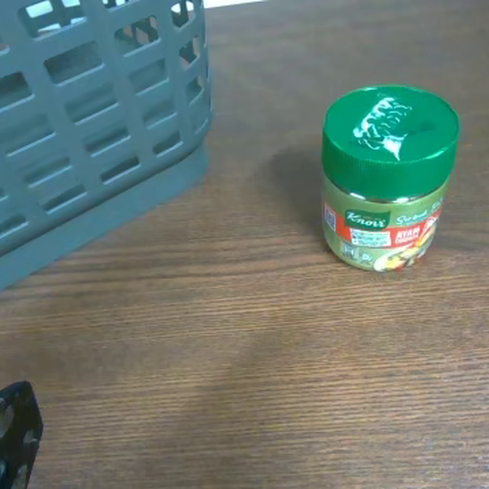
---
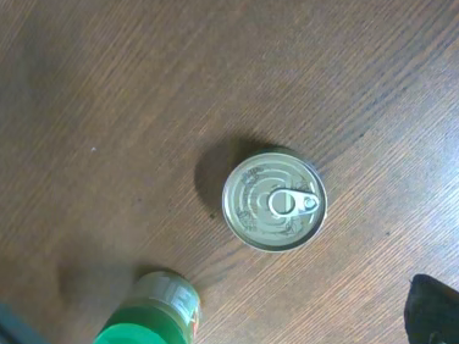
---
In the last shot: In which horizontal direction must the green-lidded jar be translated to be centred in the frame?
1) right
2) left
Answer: 1
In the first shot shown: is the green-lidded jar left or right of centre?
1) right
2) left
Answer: 1
